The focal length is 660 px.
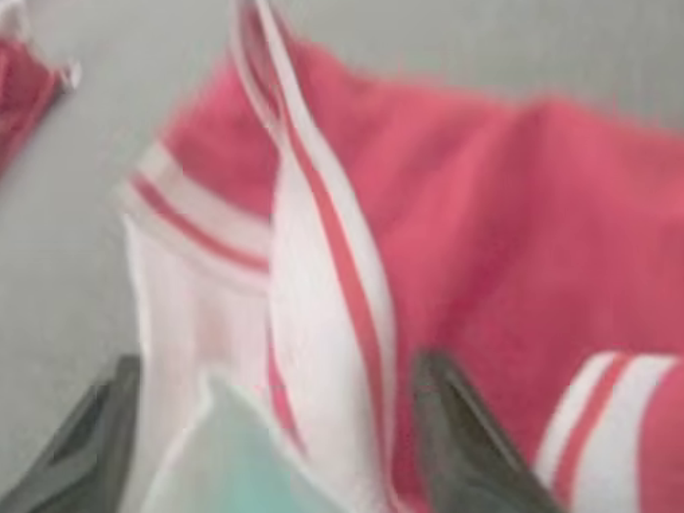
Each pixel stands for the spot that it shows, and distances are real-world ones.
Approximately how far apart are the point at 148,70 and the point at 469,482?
336mm

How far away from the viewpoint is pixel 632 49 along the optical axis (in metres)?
0.21

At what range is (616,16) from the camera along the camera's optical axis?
22.7 centimetres

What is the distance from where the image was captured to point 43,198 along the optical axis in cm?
32.8

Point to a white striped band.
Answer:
(323, 322)

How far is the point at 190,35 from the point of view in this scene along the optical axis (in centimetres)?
36.9

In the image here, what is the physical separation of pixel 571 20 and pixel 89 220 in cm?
20.8

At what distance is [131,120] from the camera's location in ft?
1.10

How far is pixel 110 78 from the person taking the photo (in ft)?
1.26

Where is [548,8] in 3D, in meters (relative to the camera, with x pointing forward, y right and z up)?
(0.245, 0.070, 0.085)

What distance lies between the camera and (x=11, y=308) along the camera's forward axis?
28.3cm

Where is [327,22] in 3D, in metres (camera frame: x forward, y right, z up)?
(0.307, -0.007, 0.104)

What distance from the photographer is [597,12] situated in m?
0.23

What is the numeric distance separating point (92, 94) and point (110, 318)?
0.617 ft
